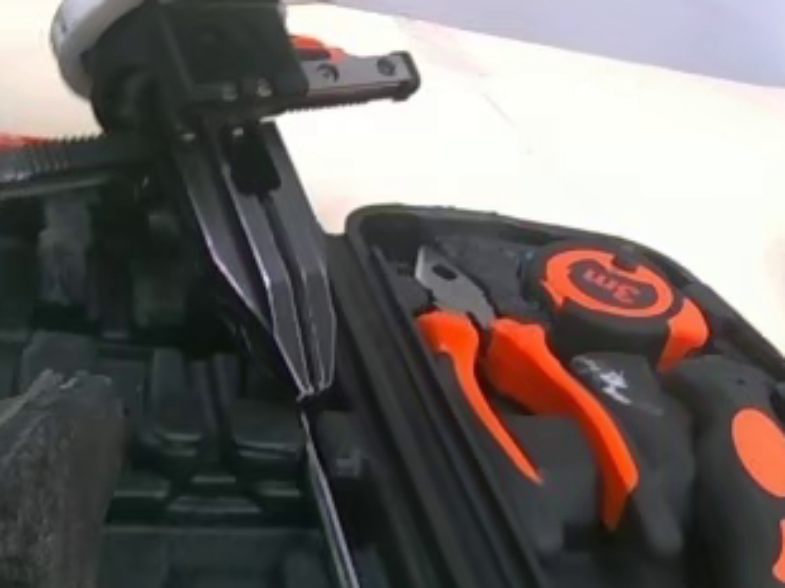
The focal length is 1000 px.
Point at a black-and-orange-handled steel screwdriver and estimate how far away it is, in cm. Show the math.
Location: (609, 302)
Edges: (528, 295), (701, 313)
Span in the image = √((701 − 528)² + (313 − 295)²) = 174 px
Real span ≈ 6.1 cm
Depth = focal length × real span ÷ span in the image = 1000 × 6.1 ÷ 174 = 35.1 cm
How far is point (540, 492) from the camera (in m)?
0.246
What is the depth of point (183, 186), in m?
0.256
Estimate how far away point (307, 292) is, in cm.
25.8
